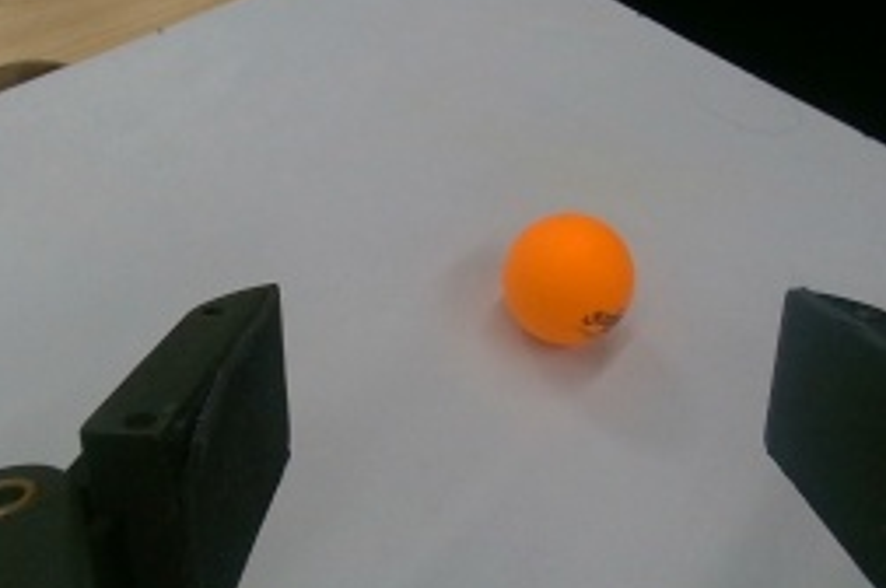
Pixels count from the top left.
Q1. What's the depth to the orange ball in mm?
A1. 221 mm.

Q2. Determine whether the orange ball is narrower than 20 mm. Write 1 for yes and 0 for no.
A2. 0

